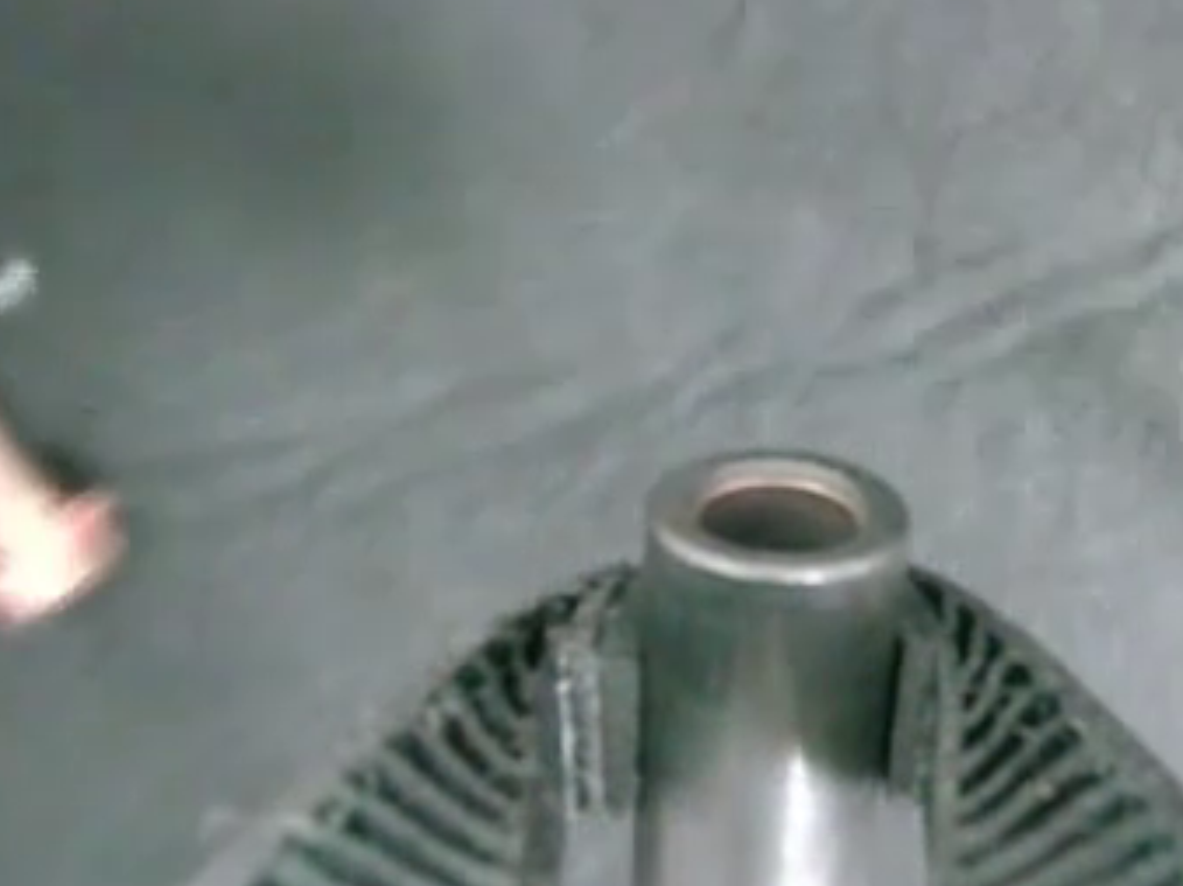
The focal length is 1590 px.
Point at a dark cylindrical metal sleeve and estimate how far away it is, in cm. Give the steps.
Position in the image: (775, 576)
Edges: (642, 716), (890, 716)
Apparent span = 890 - 642 = 248 px
Actual span ≈ 1.9 cm
Distance from the camera = focal length * actual span / apparent span = 1590 * 1.9 / 248 = 12.2 cm
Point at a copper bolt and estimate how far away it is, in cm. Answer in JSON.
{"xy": [43, 544], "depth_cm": 21.6}
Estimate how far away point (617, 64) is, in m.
0.207
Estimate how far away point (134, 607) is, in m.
0.229
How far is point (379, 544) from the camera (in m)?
0.223
